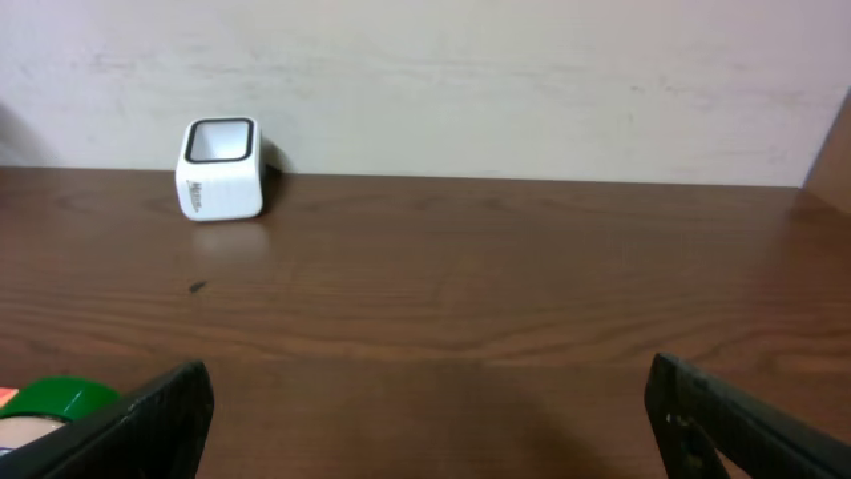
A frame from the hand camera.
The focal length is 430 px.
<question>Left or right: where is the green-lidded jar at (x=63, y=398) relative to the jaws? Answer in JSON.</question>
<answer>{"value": "left"}</answer>
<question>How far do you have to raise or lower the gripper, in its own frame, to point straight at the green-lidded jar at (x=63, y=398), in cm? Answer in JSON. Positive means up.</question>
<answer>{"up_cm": -8.7}</answer>
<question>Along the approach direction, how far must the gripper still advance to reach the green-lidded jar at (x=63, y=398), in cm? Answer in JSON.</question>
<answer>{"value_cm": 8.5}</answer>
